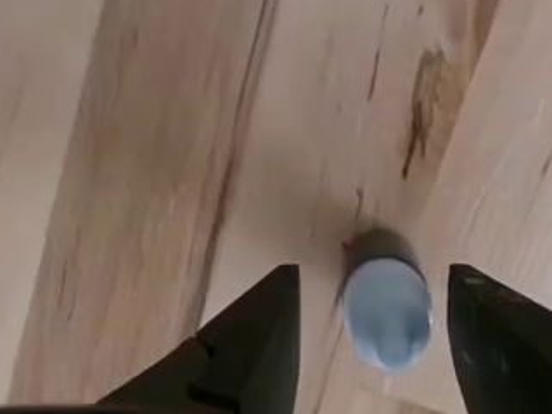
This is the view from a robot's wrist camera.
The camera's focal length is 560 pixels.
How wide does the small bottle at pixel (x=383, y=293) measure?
1.6 centimetres
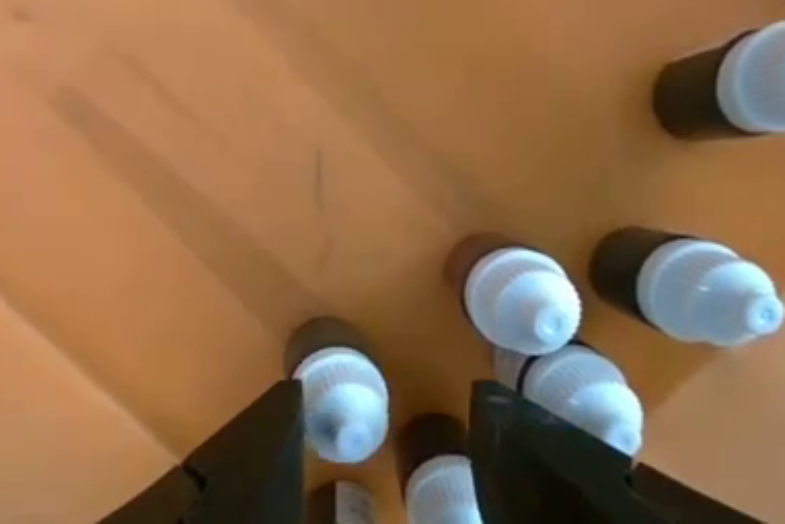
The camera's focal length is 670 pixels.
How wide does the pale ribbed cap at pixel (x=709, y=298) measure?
1.7 centimetres
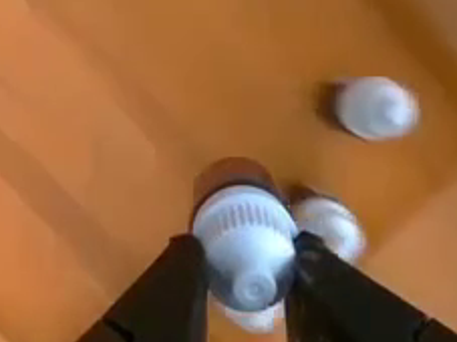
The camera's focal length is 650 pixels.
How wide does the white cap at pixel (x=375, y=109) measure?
1.7 centimetres
